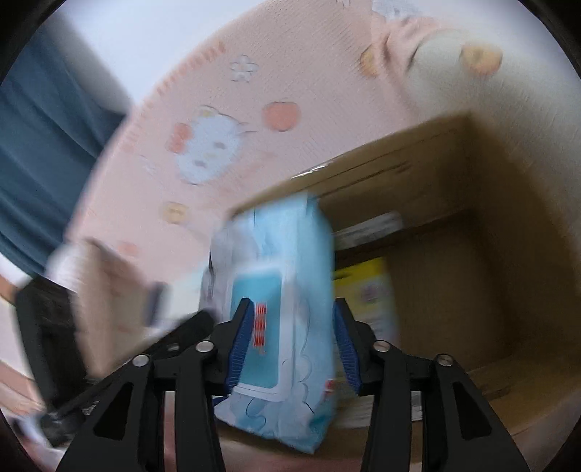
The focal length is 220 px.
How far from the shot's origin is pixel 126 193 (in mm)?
494

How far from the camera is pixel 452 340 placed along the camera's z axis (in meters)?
0.198

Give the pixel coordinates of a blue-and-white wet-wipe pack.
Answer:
[279,301]

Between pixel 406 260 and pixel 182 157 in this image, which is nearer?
pixel 406 260

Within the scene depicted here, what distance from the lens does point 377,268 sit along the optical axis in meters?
0.303

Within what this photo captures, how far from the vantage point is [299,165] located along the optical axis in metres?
0.435

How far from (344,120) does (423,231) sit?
0.759 feet

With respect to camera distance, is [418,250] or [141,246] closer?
[418,250]

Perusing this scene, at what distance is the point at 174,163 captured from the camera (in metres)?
0.451

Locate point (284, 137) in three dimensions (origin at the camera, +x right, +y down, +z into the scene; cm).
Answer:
(-1.2, -20.9, 40.5)

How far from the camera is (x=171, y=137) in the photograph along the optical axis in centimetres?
41.0

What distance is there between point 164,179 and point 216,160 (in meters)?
0.154

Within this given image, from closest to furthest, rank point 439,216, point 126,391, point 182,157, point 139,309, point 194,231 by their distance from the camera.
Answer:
point 126,391
point 439,216
point 182,157
point 194,231
point 139,309

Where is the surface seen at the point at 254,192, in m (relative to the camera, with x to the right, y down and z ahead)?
(-0.082, -0.116, 0.496)

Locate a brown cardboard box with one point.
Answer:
(483, 232)

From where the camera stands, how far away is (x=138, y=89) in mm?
361

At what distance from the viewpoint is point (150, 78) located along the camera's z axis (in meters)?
0.340

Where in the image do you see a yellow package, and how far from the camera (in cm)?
(366, 293), 29.5 cm

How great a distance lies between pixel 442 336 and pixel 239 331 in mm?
250

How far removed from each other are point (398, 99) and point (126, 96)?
0.633 metres
